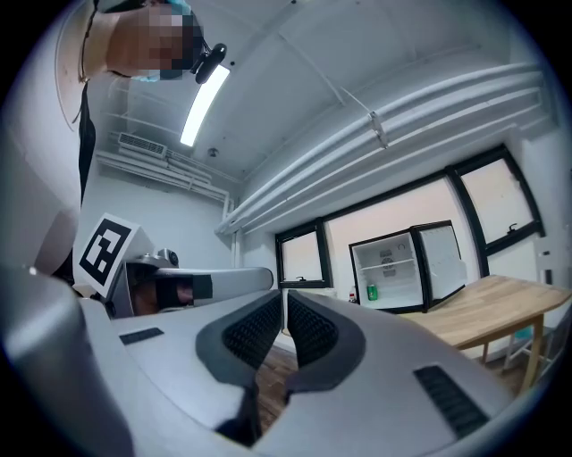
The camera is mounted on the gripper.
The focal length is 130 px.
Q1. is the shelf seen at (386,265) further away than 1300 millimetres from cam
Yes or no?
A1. no

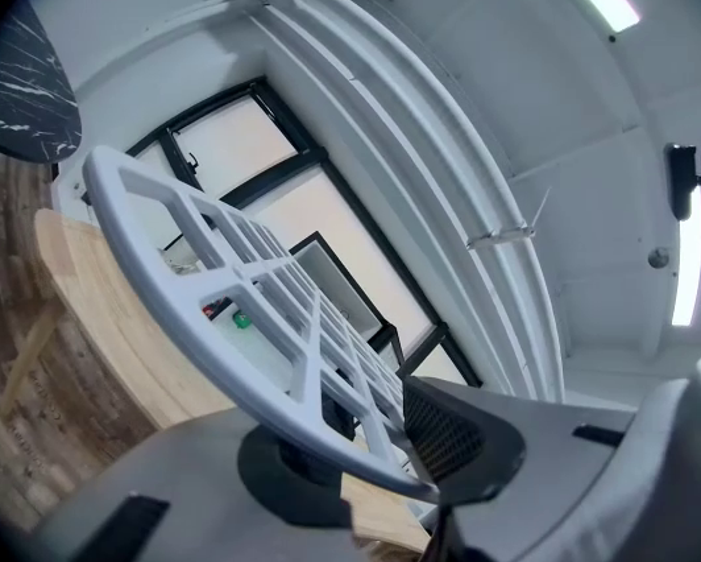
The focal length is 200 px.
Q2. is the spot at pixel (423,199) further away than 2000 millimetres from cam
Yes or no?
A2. no

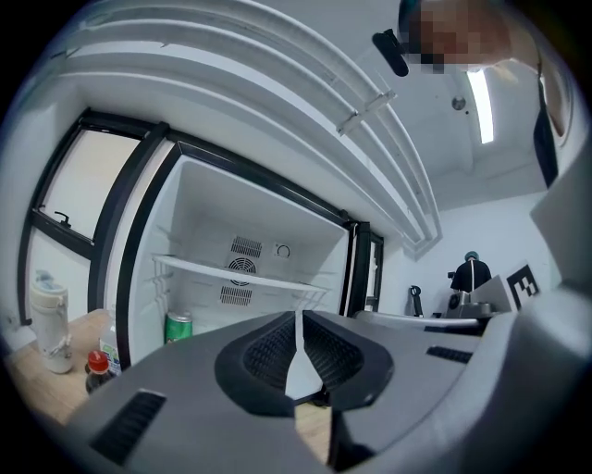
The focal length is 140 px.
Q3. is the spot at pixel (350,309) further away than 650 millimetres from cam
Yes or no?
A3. no

